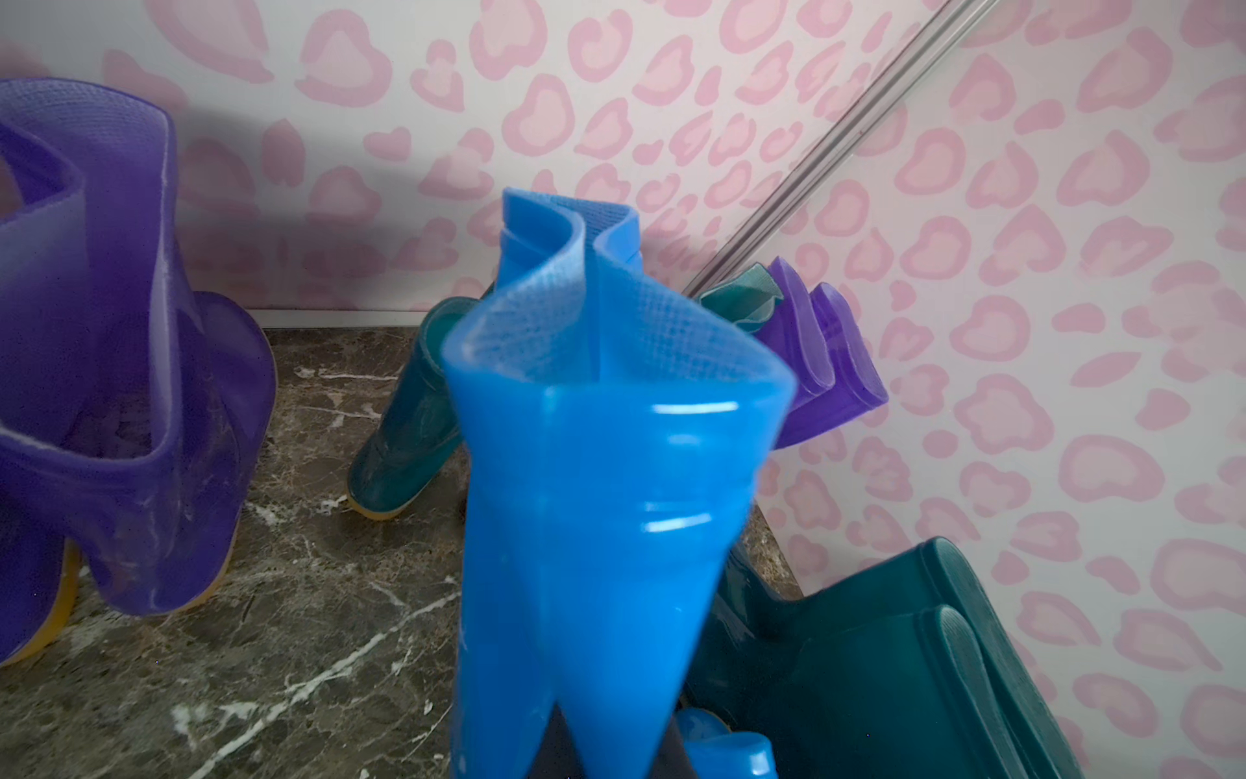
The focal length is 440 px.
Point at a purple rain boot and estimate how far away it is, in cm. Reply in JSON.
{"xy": [162, 371], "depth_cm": 13.5}
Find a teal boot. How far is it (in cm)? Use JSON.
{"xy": [383, 485], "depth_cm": 32.2}
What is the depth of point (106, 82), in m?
0.268
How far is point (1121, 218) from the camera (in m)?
0.430
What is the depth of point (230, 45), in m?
0.277
